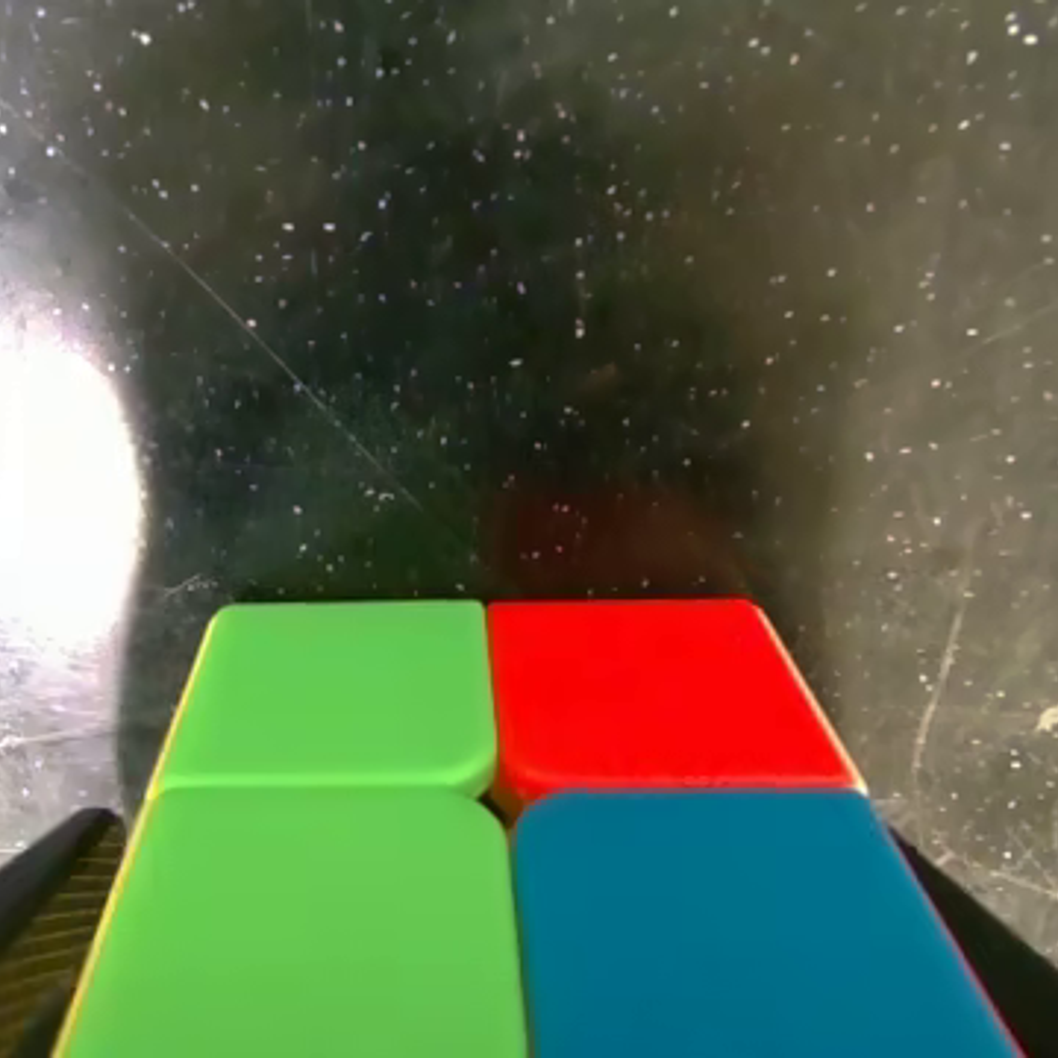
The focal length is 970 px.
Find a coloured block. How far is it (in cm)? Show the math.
Position in the image: (736, 936)
Endpoints: (521, 924), (938, 924)
Span in the image = 938 - 521 = 417 px
Real span ~ 2.5 cm
Distance = focal length * real span / span in the image = 970 * 2.5 / 417 = 5.8 cm
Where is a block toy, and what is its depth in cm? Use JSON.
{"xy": [665, 906], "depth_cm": 5.8}
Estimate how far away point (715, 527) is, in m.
0.085
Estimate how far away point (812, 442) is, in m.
0.081
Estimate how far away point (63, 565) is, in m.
0.090
